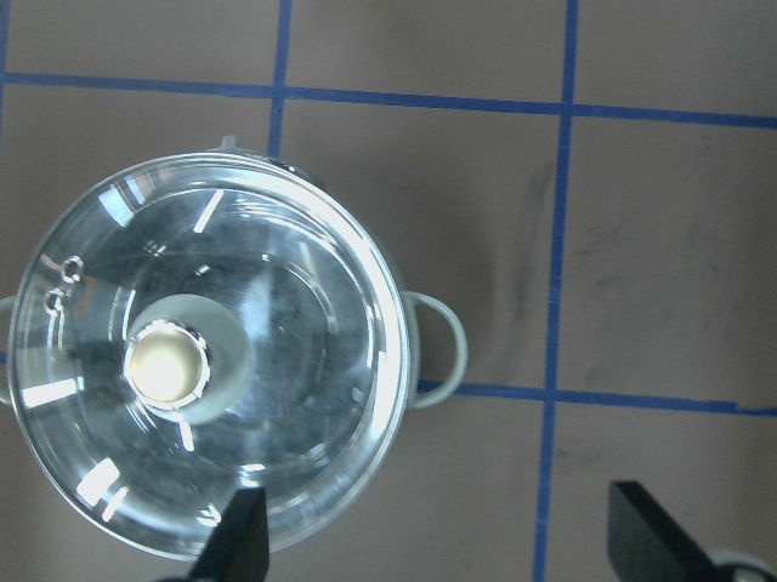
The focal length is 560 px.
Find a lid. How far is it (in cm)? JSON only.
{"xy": [209, 338], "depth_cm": 31.6}
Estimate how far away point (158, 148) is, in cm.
47.9
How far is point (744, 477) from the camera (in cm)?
47.3
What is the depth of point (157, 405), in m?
0.303
